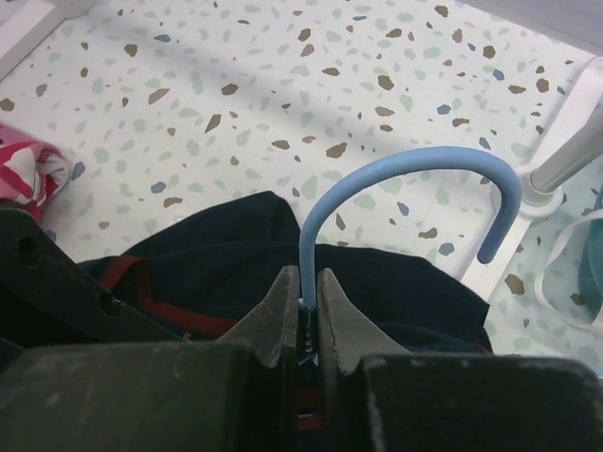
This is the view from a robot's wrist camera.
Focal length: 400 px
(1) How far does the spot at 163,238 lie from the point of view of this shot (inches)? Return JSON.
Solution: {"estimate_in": 15}
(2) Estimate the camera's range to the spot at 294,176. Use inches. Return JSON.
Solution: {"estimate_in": 16}
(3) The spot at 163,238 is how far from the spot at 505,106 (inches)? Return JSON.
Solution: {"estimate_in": 15}
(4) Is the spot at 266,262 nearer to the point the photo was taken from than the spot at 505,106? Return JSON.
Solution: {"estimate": true}
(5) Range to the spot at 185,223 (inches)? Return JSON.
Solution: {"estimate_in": 15}
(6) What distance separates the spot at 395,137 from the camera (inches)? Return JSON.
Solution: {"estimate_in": 16}
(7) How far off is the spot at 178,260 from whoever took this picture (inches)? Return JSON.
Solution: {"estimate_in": 13}
